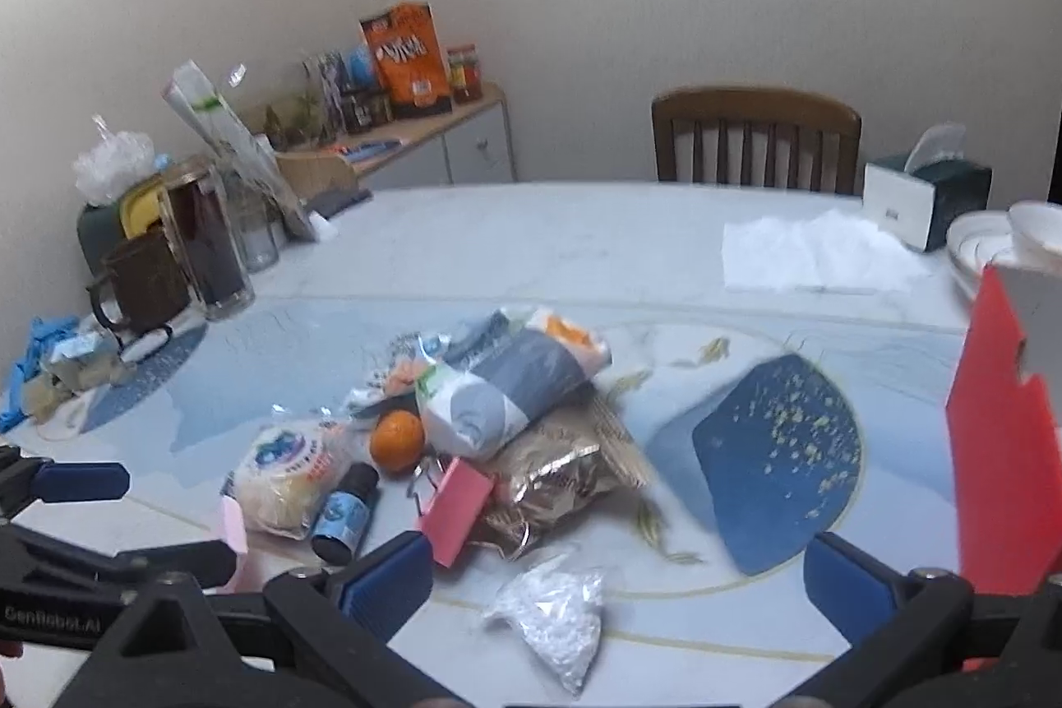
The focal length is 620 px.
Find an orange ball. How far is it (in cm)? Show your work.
Pixel: (397, 443)
Endpoints: (385, 471), (409, 412)
Size in the image = √((409 - 385)² + (471 - 412)²) = 64 px
Physical size ≈ 3.7 cm
Depth = focal length · physical size / size in the image = 620 · 3.7 / 64 = 35.8 cm
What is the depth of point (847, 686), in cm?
6.1
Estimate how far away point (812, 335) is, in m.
0.436
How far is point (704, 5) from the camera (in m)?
1.072
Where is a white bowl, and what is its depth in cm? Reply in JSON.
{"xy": [1041, 247], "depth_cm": 36.6}
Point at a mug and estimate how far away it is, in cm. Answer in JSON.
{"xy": [145, 279], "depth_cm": 52.2}
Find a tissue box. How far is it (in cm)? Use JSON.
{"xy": [917, 205], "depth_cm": 52.0}
